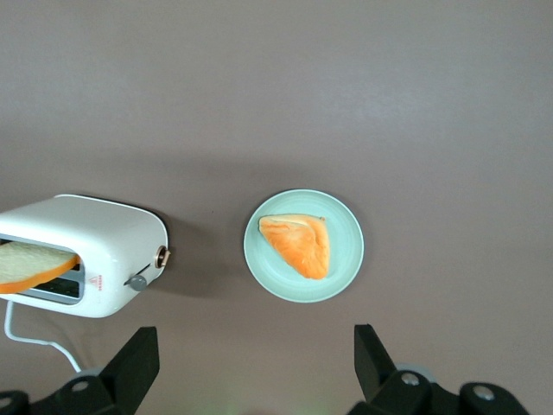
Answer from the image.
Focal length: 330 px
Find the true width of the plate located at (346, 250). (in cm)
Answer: 20.2 cm
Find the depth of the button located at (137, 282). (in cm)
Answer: 46.9 cm
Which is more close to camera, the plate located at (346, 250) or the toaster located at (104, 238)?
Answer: the toaster
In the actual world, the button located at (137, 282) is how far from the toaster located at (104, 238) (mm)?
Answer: 77 mm
